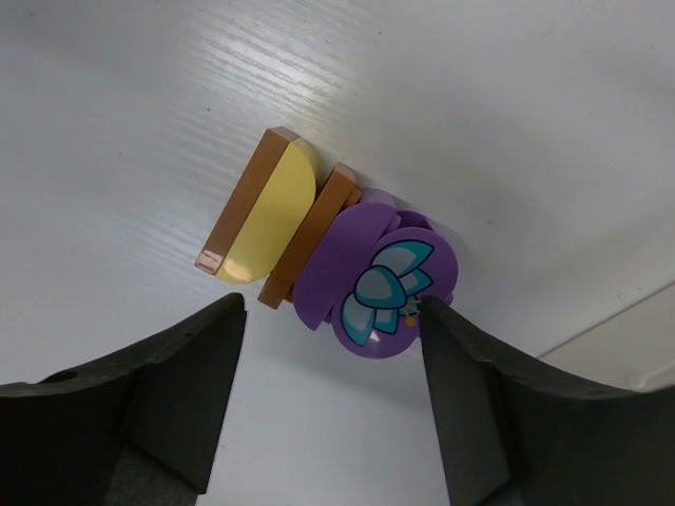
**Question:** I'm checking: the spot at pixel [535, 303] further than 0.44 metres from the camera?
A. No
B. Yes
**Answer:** A

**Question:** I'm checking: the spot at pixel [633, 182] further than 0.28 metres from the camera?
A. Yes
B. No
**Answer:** B

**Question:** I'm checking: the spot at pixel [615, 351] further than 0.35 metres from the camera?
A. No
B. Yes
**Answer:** A

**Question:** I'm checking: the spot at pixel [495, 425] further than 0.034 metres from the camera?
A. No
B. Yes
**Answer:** B

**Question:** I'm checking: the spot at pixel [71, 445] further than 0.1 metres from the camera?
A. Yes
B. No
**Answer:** B

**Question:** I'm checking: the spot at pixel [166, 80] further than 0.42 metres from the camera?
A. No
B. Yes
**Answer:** A

